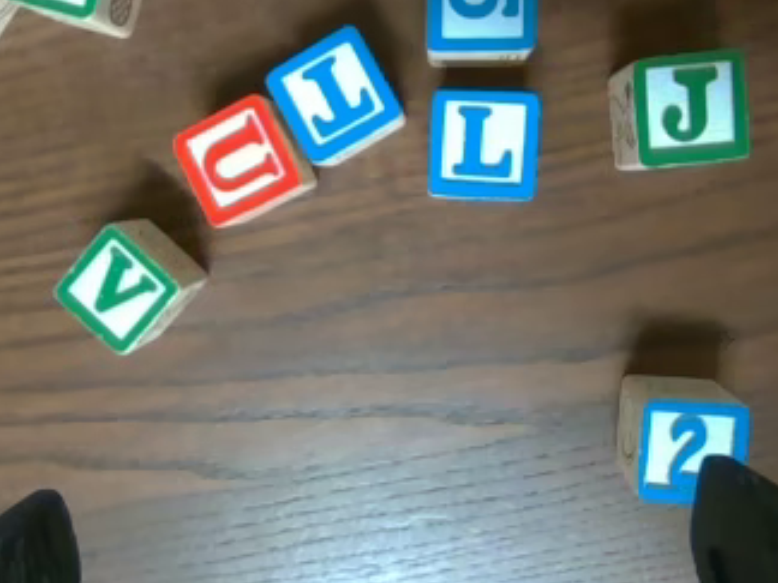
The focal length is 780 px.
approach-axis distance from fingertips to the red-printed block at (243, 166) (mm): 145
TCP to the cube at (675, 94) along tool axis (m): 0.141
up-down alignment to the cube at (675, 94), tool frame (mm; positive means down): -24
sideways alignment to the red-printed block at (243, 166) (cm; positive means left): +3.5
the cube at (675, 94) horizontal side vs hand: right
